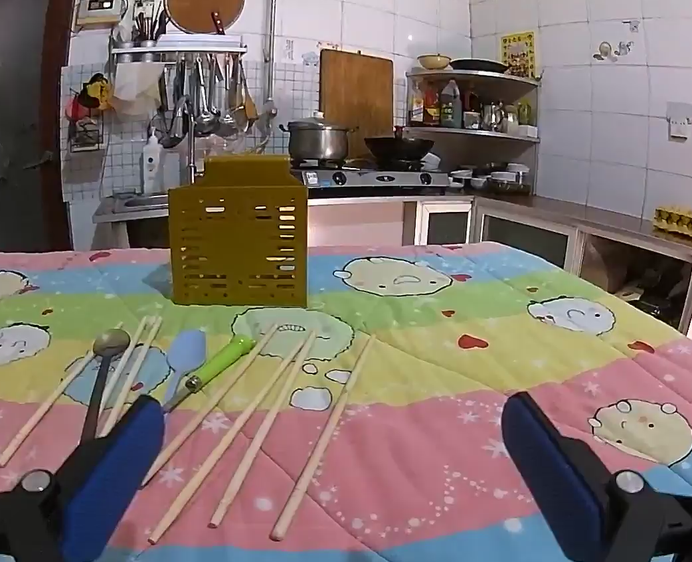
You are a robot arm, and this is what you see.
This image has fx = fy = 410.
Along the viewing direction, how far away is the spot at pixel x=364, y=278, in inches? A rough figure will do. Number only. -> 21
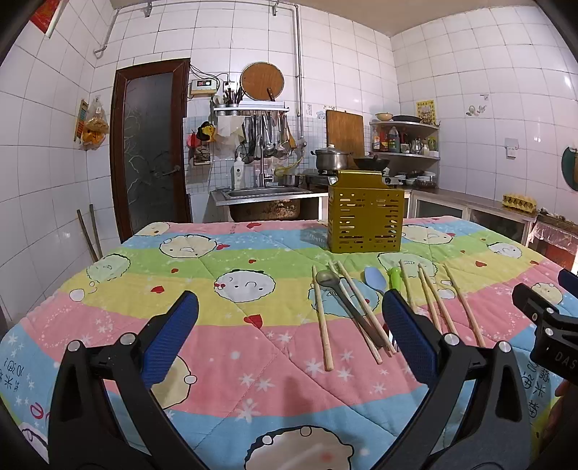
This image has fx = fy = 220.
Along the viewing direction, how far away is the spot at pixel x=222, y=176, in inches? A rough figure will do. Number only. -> 64
